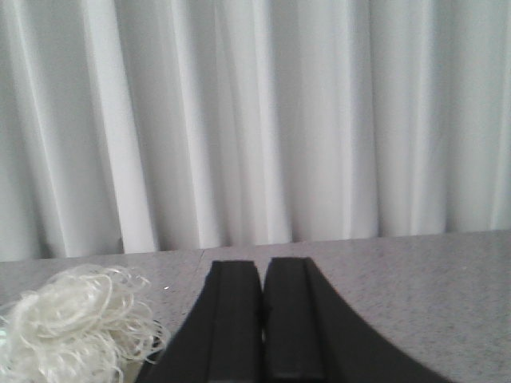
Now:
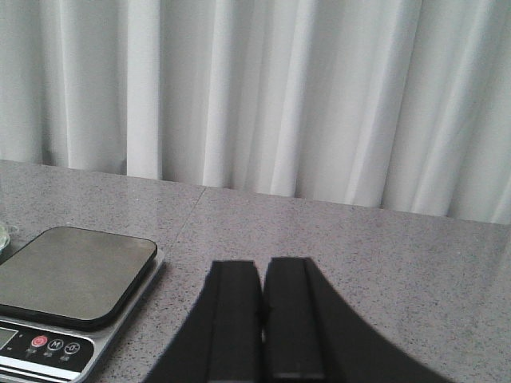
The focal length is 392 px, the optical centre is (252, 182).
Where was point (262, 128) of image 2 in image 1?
[248, 182]
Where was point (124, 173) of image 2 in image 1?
[122, 252]
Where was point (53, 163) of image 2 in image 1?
[52, 256]
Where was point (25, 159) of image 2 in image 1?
[24, 258]
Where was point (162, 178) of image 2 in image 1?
[160, 249]
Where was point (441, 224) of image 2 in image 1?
[442, 242]
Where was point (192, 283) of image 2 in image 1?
hidden
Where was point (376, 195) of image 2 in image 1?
[372, 224]
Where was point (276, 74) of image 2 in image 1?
[251, 129]
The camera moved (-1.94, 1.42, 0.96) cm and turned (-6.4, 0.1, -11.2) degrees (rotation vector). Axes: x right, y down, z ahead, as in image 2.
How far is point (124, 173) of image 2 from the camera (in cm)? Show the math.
Match in image 1: (122, 252)
Lens distortion: small
Corrected for the turn = (122, 252) rotated by (6.4, -0.1, 11.2) degrees = (116, 182)
Disparity in y = 182 - 173 = 9 px, too small to triangulate
Depth by eye ≈ 78.8 cm
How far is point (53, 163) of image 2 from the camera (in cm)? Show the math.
Match in image 1: (52, 256)
Lens distortion: small
Corrected for the turn = (52, 256) rotated by (6.4, -0.1, 11.2) degrees = (47, 172)
Disparity in y = 172 - 163 = 9 px, too small to triangulate
Depth by eye ≈ 79.8 cm
